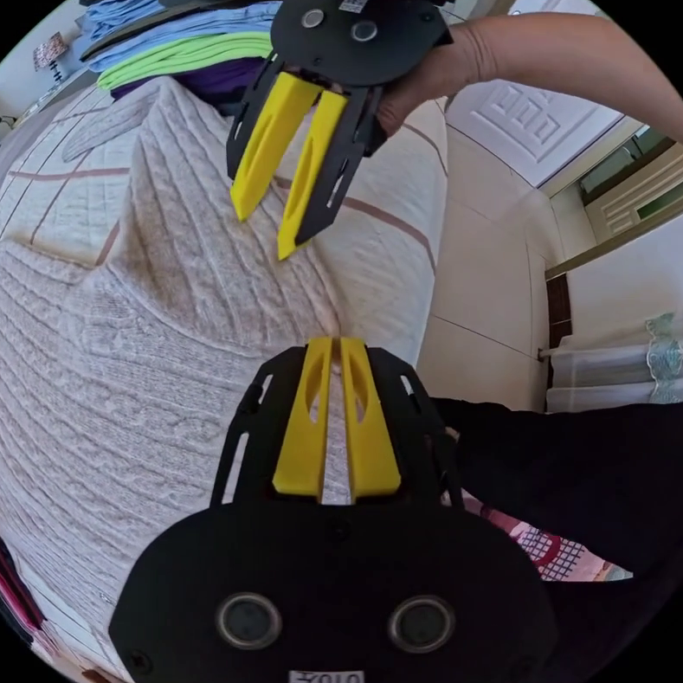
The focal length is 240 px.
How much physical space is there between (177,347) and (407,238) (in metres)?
0.217

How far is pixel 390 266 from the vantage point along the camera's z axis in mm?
206

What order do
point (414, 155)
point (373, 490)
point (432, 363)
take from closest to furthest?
point (373, 490) → point (414, 155) → point (432, 363)

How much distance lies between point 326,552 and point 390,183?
0.289 metres

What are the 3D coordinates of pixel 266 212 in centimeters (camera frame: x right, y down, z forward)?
(-6.0, -10.5, 17.6)

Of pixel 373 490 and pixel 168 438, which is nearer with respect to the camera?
pixel 373 490

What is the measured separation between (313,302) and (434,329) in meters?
0.878

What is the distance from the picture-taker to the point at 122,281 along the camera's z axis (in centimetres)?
13.7

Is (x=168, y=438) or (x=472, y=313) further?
(x=472, y=313)

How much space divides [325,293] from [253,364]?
73 millimetres

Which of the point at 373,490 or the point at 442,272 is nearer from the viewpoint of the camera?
the point at 373,490

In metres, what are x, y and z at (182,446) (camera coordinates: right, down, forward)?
(-0.107, 0.071, 0.132)

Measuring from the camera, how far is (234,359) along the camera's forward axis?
0.501ft

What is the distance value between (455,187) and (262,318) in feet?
5.094

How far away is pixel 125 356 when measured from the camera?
131 millimetres

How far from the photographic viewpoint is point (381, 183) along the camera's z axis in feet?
0.731

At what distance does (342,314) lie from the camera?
0.593 feet

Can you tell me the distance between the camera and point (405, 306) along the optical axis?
205 mm

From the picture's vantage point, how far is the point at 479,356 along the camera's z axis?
101.7 cm

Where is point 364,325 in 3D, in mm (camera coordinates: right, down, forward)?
(18, -13, 184)

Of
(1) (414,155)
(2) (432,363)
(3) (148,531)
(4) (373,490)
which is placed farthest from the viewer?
(2) (432,363)

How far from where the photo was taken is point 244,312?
0.160m

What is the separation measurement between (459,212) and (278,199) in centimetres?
133.5
